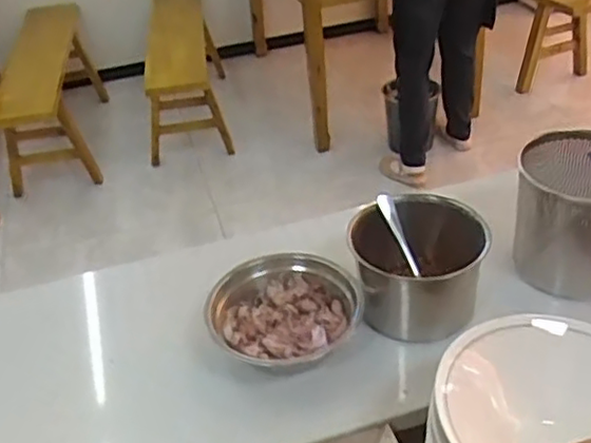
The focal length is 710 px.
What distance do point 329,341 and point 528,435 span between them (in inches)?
8.72

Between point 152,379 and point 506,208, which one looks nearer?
point 152,379

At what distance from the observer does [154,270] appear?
0.922 m

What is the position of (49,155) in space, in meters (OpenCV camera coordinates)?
(-0.912, -0.244, 2.619)

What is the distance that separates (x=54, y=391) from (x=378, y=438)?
1.165 feet

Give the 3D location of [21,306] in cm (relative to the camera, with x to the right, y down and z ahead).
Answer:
(-34.4, 10.7, 88.8)

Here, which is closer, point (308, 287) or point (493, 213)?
point (308, 287)

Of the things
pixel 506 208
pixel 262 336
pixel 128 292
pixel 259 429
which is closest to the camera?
pixel 259 429

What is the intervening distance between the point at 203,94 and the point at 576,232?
7.276 ft

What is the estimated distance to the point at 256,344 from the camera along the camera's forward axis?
75.9 cm

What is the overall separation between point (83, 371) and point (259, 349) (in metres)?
0.197

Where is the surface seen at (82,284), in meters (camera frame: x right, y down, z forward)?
(-0.264, 0.078, 0.877)

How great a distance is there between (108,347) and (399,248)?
34.5cm

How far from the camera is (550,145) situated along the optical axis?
83.2 centimetres

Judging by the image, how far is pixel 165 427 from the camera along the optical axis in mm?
704

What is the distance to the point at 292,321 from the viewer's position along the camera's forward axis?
786mm

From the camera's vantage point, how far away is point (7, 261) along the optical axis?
89.84 inches

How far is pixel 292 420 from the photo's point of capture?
2.325 feet

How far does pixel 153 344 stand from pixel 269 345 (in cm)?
13.7

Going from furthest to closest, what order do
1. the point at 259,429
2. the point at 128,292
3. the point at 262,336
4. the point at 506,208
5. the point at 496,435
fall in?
the point at 506,208
the point at 128,292
the point at 262,336
the point at 259,429
the point at 496,435

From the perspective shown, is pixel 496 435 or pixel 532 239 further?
pixel 532 239

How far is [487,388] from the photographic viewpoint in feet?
2.053

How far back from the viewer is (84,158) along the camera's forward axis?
269.5 cm
